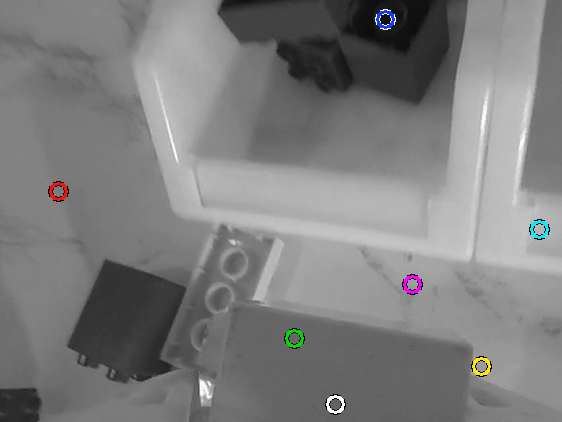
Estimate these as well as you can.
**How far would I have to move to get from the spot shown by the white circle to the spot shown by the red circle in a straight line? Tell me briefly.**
Approximately 24.7 centimeters.

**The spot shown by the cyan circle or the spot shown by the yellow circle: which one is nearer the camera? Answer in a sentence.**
The spot shown by the cyan circle is in front.

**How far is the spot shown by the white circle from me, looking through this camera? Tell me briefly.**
7.3 centimeters from the camera.

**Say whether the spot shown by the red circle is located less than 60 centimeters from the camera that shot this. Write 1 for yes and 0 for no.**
1

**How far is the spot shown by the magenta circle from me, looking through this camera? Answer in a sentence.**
I'd say 20.6 centimeters.

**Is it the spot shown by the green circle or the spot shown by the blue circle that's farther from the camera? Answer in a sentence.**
The spot shown by the blue circle is deeper.

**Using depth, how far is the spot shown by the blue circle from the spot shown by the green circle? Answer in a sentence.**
I'd say 15.6 centimeters.

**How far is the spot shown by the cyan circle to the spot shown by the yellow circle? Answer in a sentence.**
I'd say 6.2 centimeters.

